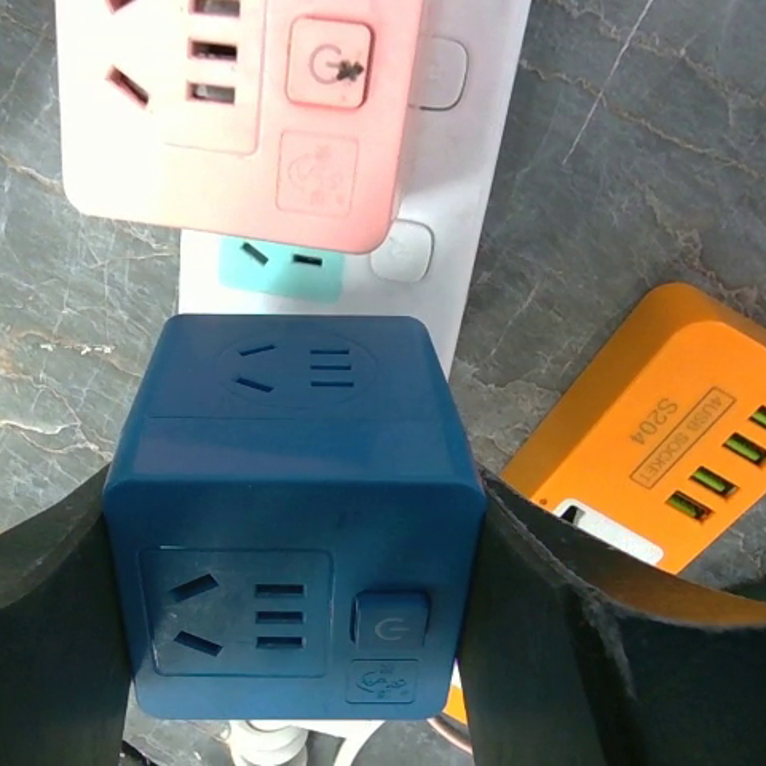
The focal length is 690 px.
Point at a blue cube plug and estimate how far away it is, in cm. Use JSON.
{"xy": [296, 501], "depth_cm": 10.5}
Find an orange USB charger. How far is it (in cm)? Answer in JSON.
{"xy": [694, 410], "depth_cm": 17.8}
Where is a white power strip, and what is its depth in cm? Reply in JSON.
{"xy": [404, 280], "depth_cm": 17.8}
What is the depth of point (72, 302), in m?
0.23
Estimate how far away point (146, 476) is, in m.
0.10
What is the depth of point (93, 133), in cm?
11.8
